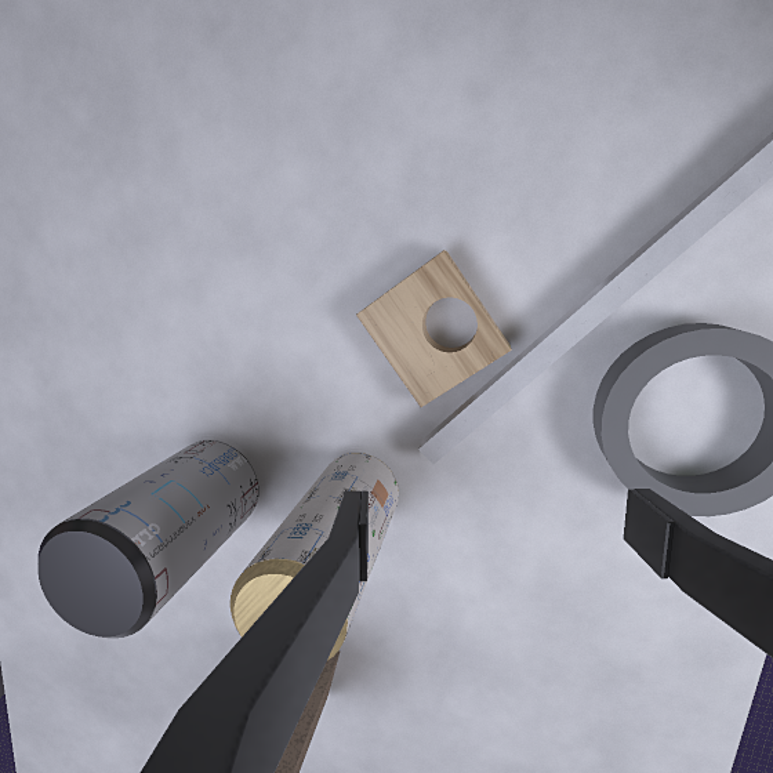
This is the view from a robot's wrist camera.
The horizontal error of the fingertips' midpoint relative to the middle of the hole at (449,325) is 4.6cm.
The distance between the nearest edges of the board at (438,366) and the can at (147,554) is 12.6cm.
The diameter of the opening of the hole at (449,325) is 3.1cm.
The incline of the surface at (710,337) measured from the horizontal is 0°.
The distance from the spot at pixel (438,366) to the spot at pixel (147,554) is 17.9cm.
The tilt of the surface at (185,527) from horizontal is 90°.
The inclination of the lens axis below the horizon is 72°.
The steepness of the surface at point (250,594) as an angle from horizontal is 0°.
